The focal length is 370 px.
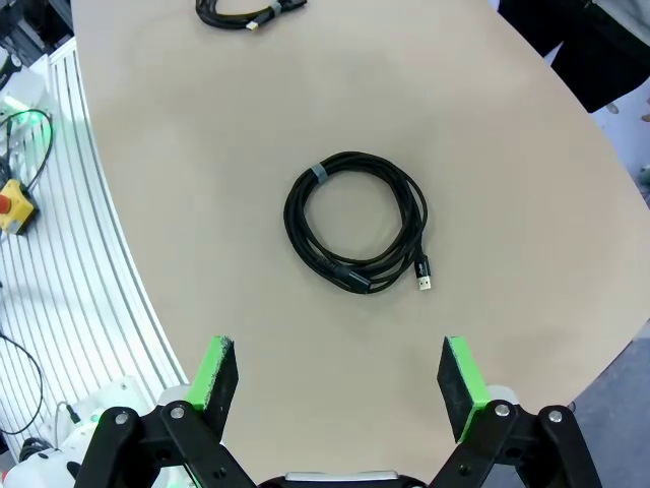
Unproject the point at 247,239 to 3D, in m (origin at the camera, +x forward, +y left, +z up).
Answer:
(0.376, 0.081, 0.015)

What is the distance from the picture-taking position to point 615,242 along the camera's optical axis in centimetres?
35.4

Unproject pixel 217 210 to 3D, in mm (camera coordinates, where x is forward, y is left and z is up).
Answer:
(383, 116, 46)

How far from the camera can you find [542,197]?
0.369 metres

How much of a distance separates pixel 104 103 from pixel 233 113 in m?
0.211

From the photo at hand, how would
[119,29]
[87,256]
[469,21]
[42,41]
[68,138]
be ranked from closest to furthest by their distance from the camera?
[469,21]
[119,29]
[87,256]
[68,138]
[42,41]

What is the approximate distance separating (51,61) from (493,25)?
3.247 ft

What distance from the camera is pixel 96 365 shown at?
502mm

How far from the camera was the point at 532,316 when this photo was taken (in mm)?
346

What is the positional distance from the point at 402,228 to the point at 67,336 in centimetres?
57.1

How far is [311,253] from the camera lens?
1.164 feet

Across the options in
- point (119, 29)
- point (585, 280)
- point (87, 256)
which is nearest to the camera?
point (585, 280)

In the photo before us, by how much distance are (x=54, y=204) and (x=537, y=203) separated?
31.05 inches

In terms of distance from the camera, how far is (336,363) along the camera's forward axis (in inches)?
13.70

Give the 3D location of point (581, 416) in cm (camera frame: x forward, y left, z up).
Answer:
(109.2, -100.3, -63.6)

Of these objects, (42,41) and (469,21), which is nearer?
(469,21)

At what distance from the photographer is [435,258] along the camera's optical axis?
0.363m

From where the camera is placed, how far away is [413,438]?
330mm

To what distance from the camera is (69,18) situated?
1340 mm

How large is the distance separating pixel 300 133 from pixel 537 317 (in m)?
0.331

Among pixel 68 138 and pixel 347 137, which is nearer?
pixel 347 137

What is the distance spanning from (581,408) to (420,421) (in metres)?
1.263

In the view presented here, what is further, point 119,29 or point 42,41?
point 42,41
